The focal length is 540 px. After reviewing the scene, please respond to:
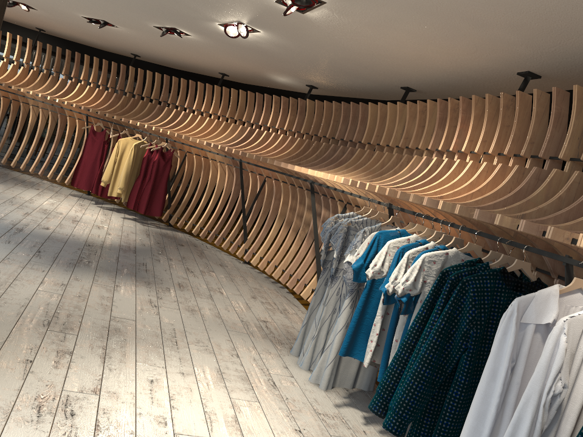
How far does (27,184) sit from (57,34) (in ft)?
10.7

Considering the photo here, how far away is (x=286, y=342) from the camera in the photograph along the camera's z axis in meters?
4.82

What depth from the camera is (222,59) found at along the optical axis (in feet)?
25.8

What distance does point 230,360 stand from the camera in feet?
13.2

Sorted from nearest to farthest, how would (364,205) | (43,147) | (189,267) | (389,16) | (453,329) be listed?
1. (453,329)
2. (389,16)
3. (364,205)
4. (189,267)
5. (43,147)

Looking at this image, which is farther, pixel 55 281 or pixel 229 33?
pixel 229 33

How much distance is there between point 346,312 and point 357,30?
2366 millimetres

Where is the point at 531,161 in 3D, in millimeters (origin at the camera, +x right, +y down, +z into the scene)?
(1717, -405, 3841)

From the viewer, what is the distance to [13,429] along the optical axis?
244cm

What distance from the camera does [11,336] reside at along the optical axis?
3.35m

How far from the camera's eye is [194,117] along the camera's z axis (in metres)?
9.25

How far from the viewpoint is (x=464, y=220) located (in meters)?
3.76

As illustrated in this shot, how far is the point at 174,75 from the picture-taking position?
1188 cm

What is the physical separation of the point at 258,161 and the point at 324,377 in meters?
4.22

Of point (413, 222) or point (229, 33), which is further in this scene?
point (229, 33)

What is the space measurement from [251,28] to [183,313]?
116 inches

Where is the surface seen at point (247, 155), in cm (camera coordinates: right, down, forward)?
(-58, -82, 707)

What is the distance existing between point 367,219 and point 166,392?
195 centimetres

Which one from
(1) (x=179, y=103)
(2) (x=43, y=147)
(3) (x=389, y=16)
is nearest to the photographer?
(3) (x=389, y=16)

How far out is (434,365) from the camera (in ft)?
8.73

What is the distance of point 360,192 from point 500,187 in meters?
1.88

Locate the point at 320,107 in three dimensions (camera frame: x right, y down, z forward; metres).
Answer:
(0.40, -1.52, 7.31)

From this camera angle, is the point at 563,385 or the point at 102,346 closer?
the point at 563,385
